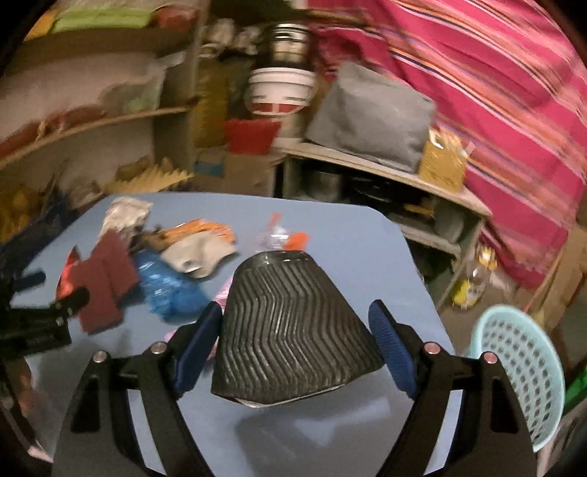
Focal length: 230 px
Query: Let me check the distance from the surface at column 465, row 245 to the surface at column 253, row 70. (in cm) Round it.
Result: Roughly 114 centimetres.
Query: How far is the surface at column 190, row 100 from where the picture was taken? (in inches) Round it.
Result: Roughly 25 inches.
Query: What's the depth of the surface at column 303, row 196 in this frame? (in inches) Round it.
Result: Roughly 36 inches.
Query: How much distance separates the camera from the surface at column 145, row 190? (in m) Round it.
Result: Roughly 0.63 metres.
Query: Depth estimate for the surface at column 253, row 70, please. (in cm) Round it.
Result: Roughly 80 centimetres.
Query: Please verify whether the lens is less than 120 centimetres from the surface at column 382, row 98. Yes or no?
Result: Yes.
